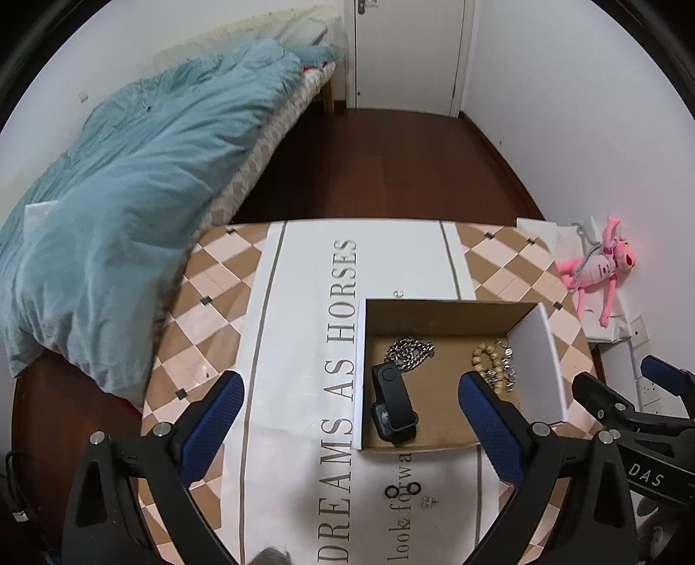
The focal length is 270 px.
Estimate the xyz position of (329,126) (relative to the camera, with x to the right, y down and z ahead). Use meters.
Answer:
(-0.133, -1.155, 1.557)

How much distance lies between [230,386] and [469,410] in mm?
100

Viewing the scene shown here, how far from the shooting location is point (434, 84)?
150.6 cm

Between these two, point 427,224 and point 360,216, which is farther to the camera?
point 360,216

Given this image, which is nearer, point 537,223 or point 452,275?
point 452,275

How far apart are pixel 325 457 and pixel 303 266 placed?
21.8cm

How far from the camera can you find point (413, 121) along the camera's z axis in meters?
1.631

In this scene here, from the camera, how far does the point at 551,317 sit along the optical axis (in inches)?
10.91

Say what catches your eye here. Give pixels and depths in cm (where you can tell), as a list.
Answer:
- open cardboard box (538, 348): 20.4 cm
- black smartwatch (393, 404): 18.7 cm
- wooden bead bracelet (488, 367)
- tiny charm (428, 503): 17.9 cm
- white lettered band (312, 313)
- silver chain (408, 353)

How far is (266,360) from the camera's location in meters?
0.259

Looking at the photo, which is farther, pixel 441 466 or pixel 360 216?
pixel 360 216

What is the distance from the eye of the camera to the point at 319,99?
1682 mm

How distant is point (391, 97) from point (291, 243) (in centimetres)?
203.2

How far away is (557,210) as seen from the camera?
0.827 meters

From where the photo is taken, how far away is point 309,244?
34.3 centimetres

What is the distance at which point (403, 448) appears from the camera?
0.201 metres

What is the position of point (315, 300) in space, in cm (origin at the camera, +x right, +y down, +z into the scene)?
(-3.8, 0.5, 29.7)

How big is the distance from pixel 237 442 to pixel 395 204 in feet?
3.473
